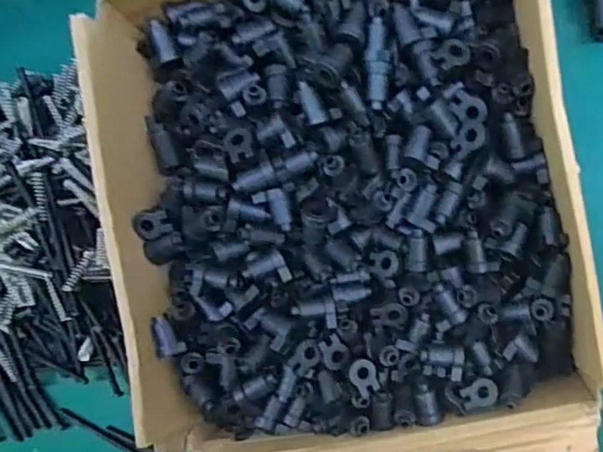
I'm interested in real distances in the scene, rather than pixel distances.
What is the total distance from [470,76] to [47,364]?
0.942ft

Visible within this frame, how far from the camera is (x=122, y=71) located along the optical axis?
0.297 metres

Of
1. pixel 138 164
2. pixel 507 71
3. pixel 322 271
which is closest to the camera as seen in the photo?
pixel 507 71

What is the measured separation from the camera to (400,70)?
257 mm

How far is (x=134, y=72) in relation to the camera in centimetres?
30.3

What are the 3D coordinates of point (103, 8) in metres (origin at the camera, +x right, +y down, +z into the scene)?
(-0.081, -0.093, 0.294)

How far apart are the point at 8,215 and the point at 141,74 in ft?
0.322

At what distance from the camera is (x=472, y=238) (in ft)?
0.802

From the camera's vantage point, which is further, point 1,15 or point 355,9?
point 1,15

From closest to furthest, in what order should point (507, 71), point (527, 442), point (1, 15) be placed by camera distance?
point (527, 442), point (507, 71), point (1, 15)

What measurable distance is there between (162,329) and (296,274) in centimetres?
6.7

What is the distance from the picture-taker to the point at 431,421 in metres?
0.240

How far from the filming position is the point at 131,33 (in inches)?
12.04

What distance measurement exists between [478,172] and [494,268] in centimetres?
4.5

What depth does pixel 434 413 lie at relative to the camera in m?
0.240

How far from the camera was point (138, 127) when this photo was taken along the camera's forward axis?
29.8cm

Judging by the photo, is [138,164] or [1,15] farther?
[1,15]

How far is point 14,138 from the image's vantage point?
1.140 feet

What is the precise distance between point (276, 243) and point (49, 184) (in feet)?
0.416

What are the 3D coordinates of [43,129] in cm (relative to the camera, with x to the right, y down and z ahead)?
(-13.0, -4.7, 35.1)

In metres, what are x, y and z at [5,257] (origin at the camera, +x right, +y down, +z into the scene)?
(-0.144, 0.021, 0.329)

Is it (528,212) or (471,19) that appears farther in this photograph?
(471,19)

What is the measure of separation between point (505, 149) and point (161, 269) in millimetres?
174
